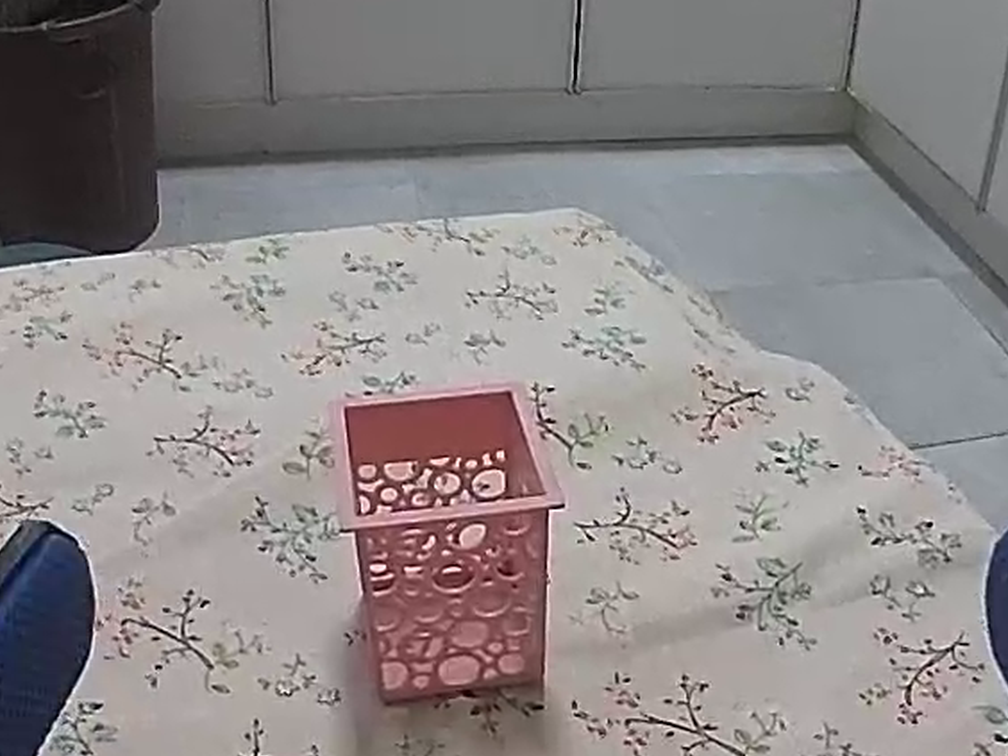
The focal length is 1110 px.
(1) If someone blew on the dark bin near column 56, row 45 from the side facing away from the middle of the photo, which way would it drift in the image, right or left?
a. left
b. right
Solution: b
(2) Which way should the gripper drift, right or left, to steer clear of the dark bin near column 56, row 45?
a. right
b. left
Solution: a
